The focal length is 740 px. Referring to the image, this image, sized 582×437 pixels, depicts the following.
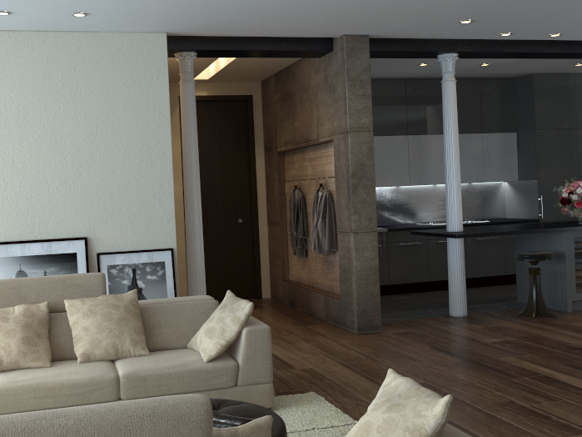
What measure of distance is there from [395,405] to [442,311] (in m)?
6.21

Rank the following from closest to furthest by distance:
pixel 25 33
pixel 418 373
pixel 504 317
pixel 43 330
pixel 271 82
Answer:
pixel 43 330 < pixel 418 373 < pixel 25 33 < pixel 504 317 < pixel 271 82

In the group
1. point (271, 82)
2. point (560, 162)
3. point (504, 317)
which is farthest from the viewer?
point (560, 162)

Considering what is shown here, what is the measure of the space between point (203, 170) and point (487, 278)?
168 inches

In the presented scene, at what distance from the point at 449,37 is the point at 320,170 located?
1.98 meters

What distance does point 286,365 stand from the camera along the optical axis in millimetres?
6257

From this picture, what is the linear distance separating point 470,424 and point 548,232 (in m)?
4.10

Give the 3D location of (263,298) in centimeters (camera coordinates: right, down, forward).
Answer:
(-38, 110, 1022)

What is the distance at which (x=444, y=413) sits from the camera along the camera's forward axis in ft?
8.03

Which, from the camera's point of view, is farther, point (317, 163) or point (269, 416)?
point (317, 163)

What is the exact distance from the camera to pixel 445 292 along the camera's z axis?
10218 millimetres

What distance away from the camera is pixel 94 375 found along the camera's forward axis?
14.9 feet

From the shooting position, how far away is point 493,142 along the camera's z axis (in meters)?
11.0

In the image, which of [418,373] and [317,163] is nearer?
[418,373]

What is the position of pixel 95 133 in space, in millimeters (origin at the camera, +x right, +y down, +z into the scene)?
(-1779, -776, 6608)

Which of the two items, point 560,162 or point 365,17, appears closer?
point 365,17

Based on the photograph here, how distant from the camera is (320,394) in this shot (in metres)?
5.35

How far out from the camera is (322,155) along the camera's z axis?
8.38 meters

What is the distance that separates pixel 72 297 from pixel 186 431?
3498 mm

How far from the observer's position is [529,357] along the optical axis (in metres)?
6.28

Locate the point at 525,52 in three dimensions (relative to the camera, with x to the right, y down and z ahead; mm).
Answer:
(2629, -1858, 8438)

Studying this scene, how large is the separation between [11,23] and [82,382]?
10.9 feet

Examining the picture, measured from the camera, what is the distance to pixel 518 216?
11.3 meters
